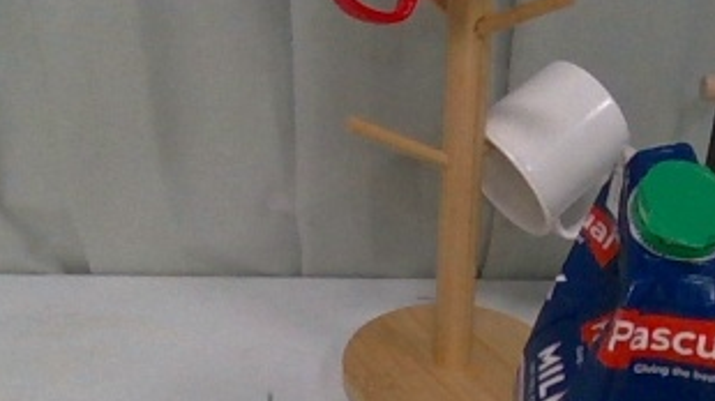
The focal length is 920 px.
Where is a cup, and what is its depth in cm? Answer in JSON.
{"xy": [554, 132], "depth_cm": 46.9}
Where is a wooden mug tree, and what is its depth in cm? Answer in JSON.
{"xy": [432, 365], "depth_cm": 53.6}
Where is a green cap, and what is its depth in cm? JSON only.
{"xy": [683, 208], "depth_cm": 28.2}
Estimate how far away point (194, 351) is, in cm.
56.7
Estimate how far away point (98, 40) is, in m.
0.517
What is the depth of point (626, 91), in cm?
54.5
